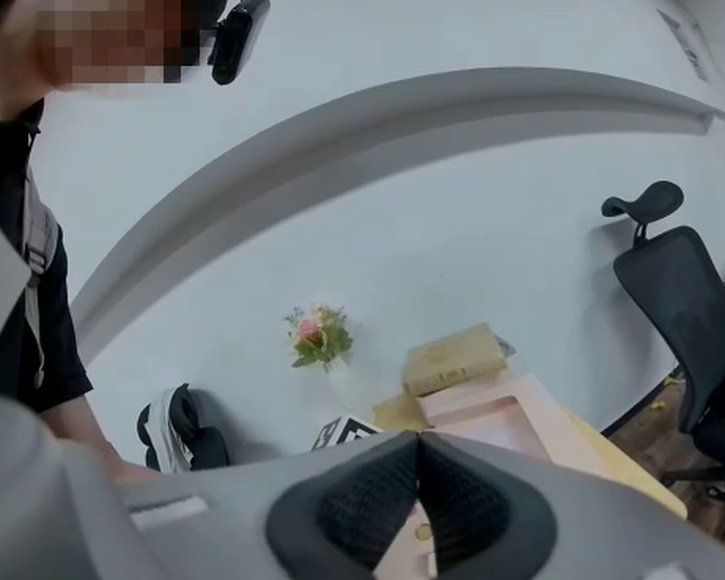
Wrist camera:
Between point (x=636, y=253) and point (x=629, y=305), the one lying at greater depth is point (x=629, y=305).
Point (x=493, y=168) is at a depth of 60.5 centimeters.
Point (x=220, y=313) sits 71.6 centimeters from the camera.
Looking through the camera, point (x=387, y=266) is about 65.5 centimeters away.
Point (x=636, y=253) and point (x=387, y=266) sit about 77.3 centimeters from each other.
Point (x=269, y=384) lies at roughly 71.8 centimeters from the camera.
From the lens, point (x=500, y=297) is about 62.8 centimeters away.
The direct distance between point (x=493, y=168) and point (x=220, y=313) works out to 93.0 centimeters.
